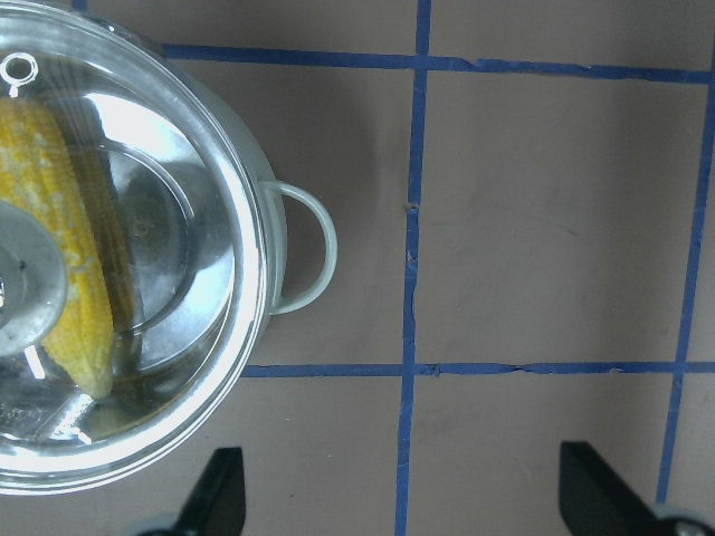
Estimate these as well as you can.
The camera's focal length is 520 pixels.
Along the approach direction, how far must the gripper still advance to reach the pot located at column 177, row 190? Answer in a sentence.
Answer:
The fingertips would draw even with the pot after a forward move of 0.186 metres.
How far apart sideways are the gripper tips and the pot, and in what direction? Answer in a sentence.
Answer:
Taken left-right from the claw, the pot is located 0.132 metres to the left.
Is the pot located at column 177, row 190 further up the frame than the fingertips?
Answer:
Yes.
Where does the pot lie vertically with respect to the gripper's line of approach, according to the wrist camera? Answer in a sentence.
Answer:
The up/down offset of the pot from the tool axis, in the gripper's own frame, is 0.092 metres up.
